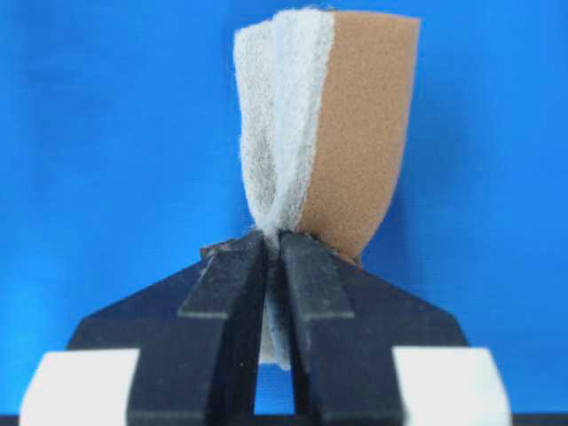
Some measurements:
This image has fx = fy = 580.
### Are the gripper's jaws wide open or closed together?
Closed together

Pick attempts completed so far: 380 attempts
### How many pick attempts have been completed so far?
380 attempts have been completed so far.

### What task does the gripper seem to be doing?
Gripping a soft item

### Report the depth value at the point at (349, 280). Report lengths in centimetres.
roughly 10.2 cm

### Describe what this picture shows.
Dark gripper jaws with white parts pinch a soft, whitish-and-tan piece of material above a plain blue surface.

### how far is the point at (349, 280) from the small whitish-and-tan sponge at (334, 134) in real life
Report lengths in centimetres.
roughly 5.7 cm

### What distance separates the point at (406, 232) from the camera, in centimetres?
roughly 18.4 cm

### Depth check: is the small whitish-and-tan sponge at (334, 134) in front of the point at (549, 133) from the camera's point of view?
yes

